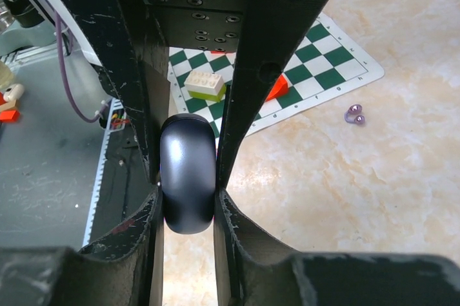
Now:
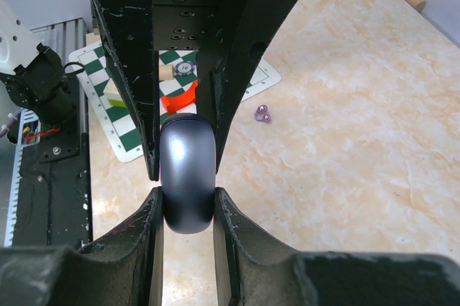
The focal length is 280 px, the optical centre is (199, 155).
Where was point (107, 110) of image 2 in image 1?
[186, 101]
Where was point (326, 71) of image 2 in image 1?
[449, 65]
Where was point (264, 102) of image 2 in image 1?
[359, 101]
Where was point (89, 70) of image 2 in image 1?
[173, 61]
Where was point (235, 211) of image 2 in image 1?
on the gripper
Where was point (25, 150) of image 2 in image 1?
[112, 135]
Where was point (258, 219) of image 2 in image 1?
[335, 235]
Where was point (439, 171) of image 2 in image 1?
out of view
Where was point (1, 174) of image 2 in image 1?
[91, 155]
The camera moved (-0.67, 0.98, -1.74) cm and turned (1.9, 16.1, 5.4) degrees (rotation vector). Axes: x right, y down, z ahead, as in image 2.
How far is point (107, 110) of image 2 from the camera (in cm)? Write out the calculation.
Match in image 1: (186, 101)
Lens distortion: small
Without the rotation = (186, 101) rotated by (-1.9, -16.1, -5.4) degrees = (99, 113)
Parallax in x = 99 - 107 = -8 px, too small to triangulate
Depth by eye: about 52.7 cm
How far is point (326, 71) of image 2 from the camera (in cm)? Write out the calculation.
Match in image 1: (449, 65)
Lens distortion: small
Without the rotation = (449, 65) rotated by (-1.9, -16.1, -5.4) degrees = (325, 74)
Parallax in y = 74 - 71 = 3 px, too small to triangulate
Depth by eye: about 52.0 cm
